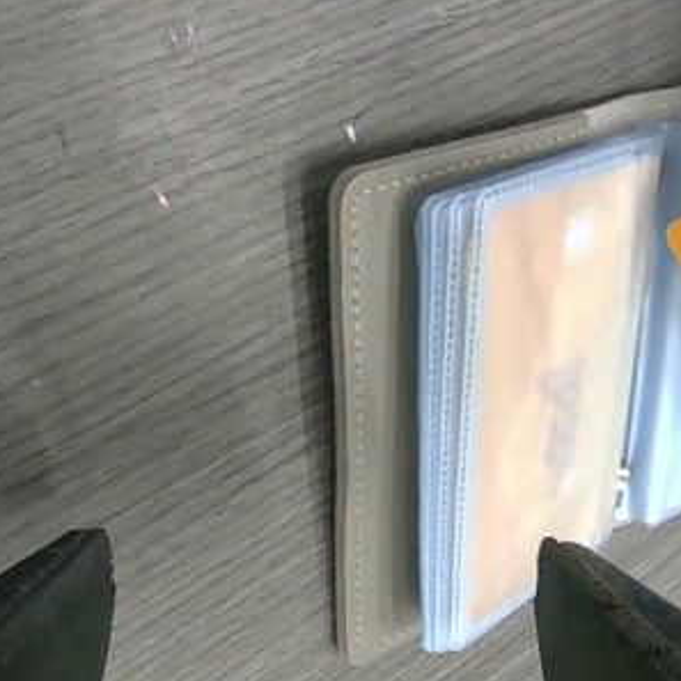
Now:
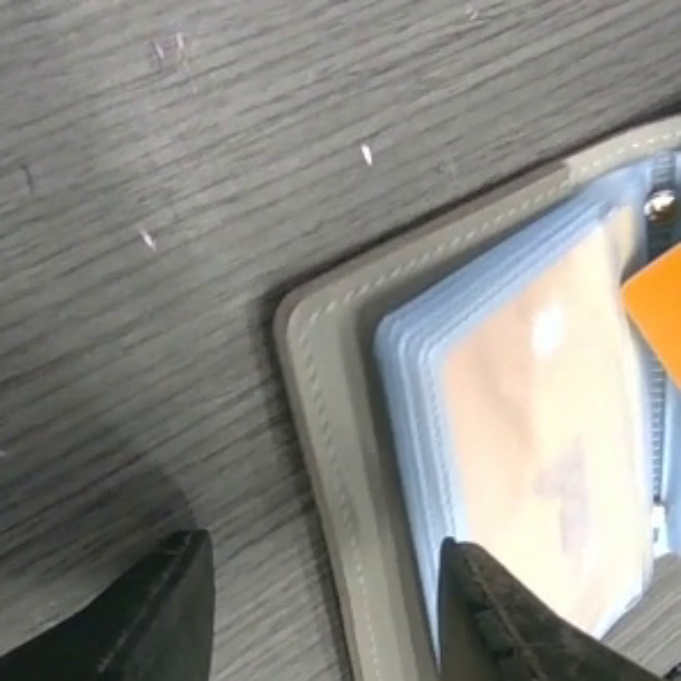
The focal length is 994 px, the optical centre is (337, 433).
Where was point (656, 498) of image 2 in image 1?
[623, 461]
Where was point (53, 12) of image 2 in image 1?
[86, 2]
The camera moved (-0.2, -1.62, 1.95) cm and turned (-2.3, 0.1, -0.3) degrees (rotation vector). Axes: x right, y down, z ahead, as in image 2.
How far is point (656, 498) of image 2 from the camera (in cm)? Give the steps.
In image 1: (623, 461)
Lens distortion: small
Corrected for the turn = (623, 461) rotated by (2.3, -0.1, 0.3) degrees = (621, 423)
Disparity in y = 423 - 498 = -75 px
Pixels from centre = 423 - 433 = -10 px
Depth = (focal length × move down - pixels from centre × move ahead) / disparity = (994 × (-1.62) - (-10) × 1.95) / (-75) = (-1610.28 - (-19.5)) / (-75) = -1590.78 / (-75) = 21.2 cm
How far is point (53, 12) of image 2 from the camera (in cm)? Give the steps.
In image 1: (86, 2)
Lens distortion: small
Corrected for the turn = (86, 2) rotated by (2.3, -0.1, 0.3) degrees = (82, -48)
Disparity in y = -48 - 12 = -60 px
Pixels from centre = -48 - 433 = -481 px
Depth = (focal length × move down - pixels from centre × move ahead) / disparity = (994 × (-1.62) - (-481) × 1.95) / (-60) = (-1610.28 - (-937.95)) / (-60) = -672.33 / (-60) = 11.2 cm
